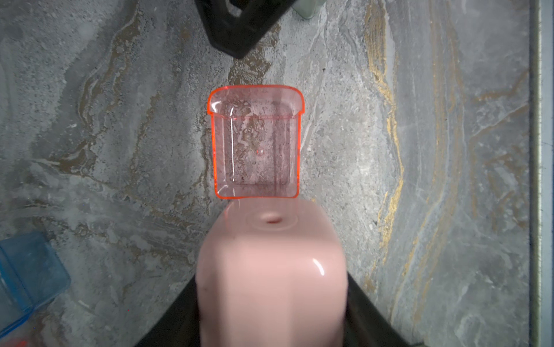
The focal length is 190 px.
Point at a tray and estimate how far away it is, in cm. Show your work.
Position in the image: (256, 144)
Opposite edges: (212, 142), (300, 140)
Apparent span = sqrt((300 - 212)^2 + (142 - 140)^2) = 88 px
Actual span ≈ 6.4 cm
Depth = focal length * actual span / apparent span = 190 * 6.4 / 88 = 13.8 cm
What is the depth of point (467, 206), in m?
0.138
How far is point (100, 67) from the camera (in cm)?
14.0
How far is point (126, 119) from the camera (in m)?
0.142
